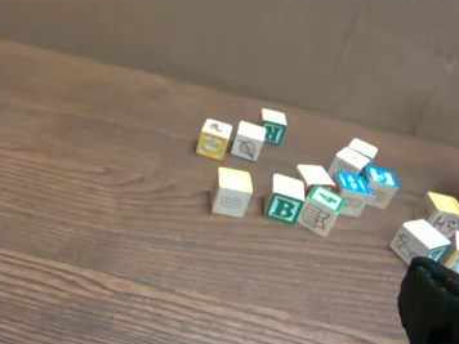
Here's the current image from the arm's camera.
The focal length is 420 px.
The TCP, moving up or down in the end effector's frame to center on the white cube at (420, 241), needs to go 17 cm down.
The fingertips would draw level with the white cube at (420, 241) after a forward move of 21 cm.
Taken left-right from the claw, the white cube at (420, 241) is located 21 cm right.
